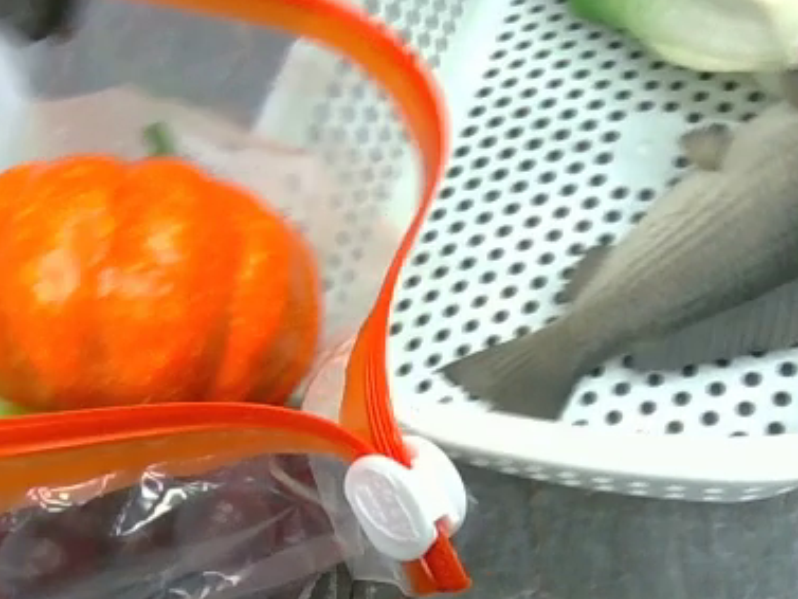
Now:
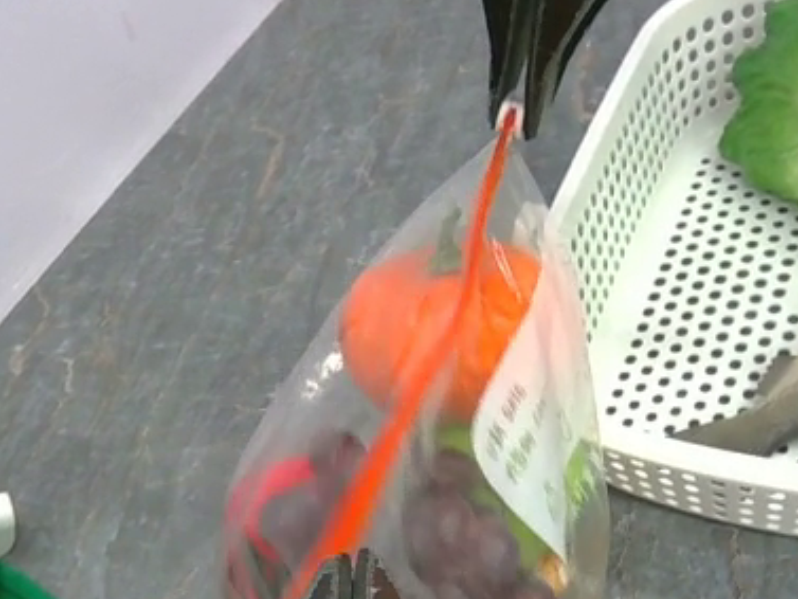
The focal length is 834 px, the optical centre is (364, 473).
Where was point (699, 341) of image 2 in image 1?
[505, 230]
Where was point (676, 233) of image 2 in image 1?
[484, 85]
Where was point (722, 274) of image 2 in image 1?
[537, 136]
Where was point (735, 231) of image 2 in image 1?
[556, 77]
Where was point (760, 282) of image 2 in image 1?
[582, 145]
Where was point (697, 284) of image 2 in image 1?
[506, 152]
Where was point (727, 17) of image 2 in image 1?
out of view
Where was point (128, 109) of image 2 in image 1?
out of view
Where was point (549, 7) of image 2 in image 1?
out of view
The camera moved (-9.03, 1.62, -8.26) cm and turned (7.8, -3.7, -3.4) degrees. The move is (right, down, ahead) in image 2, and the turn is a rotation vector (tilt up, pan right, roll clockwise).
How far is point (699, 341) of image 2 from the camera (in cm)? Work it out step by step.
Same point in image 1: (505, 230)
Lens distortion: small
With the camera's turn undone = (505, 230) rotated by (-7.8, 3.7, 3.4) degrees = (567, 357)
Disparity in x = 567 − 699 = -132 px
Pixels from centre = 567 − 364 = 203 px
Depth = (focal length × move right − pixels from centre × move ahead) ÷ disparity = (834 × (-9.03) − 203 × (-8.26)) ÷ (-132) = (-7531.02 − (-1676.78)) ÷ (-132) = -5854.24 ÷ (-132) = 44.4 cm
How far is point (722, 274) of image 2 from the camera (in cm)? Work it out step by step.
Same point in image 1: (537, 136)
Lens distortion: small
With the camera's turn undone = (537, 136) rotated by (-7.8, 3.7, 3.4) degrees = (601, 270)
Disparity in x = 601 − 722 = -121 px
Pixels from centre = 601 − 364 = 237 px
Depth = (focal length × move right − pixels from centre × move ahead) ÷ disparity = (834 × (-9.03) − 237 × (-8.26)) ÷ (-121) = (-7531.02 − (-1957.62)) ÷ (-121) = -5573.4 ÷ (-121) = 46.1 cm
